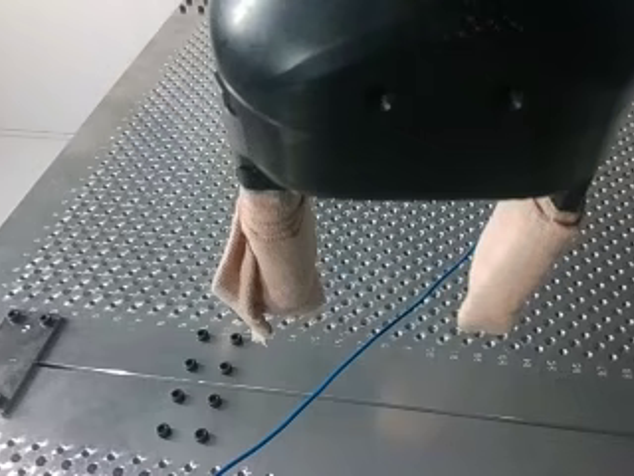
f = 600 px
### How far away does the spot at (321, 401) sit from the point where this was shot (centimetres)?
47.5

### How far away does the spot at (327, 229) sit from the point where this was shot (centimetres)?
61.9

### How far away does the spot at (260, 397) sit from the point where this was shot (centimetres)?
48.2

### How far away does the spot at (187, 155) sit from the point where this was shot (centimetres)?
72.6

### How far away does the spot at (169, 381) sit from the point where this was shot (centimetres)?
49.9

